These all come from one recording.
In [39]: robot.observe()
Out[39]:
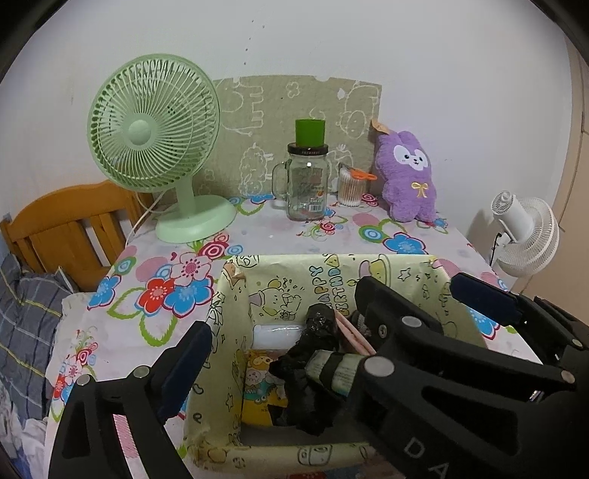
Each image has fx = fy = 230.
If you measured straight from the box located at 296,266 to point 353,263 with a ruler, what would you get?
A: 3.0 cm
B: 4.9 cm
B
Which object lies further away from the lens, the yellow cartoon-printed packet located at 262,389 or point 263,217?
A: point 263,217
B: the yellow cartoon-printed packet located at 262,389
A
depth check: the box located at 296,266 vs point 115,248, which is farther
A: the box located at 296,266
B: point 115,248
B
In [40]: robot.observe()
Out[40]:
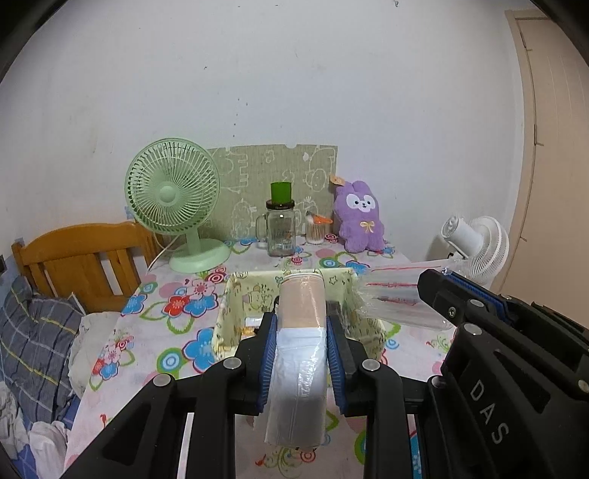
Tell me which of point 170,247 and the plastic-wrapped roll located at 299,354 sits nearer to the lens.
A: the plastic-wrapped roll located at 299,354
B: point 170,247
A
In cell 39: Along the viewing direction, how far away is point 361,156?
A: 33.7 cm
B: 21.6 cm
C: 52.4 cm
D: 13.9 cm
C
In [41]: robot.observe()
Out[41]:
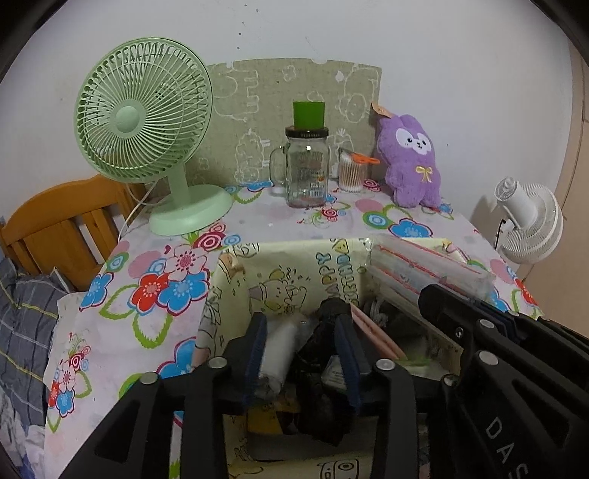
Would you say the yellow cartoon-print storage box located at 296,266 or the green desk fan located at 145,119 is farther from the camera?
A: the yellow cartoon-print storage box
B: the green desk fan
B
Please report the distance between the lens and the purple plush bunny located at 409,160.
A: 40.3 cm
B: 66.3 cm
A
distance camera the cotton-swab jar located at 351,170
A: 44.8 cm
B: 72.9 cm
A
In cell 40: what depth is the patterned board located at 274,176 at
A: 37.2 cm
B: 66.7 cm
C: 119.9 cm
B
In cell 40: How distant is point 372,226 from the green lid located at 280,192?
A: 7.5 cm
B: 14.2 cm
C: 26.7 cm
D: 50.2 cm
C
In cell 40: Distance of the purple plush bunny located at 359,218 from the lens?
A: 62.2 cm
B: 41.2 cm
A
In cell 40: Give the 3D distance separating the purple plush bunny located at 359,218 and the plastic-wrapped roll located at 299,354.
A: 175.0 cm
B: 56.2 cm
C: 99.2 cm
B
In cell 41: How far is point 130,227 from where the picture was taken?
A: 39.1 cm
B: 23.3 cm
A
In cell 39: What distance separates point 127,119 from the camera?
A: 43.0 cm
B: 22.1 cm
B
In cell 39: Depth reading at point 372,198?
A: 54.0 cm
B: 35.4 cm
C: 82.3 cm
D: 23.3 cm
A
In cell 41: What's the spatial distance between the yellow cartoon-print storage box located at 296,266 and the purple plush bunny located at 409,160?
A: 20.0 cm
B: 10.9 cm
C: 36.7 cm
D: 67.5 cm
C
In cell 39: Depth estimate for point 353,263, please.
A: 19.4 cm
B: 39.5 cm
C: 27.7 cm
A
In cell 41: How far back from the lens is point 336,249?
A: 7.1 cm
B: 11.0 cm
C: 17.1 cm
C
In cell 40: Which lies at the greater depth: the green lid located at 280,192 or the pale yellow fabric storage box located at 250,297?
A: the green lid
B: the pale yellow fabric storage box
A
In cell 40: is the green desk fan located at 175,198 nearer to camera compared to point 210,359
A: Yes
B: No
B
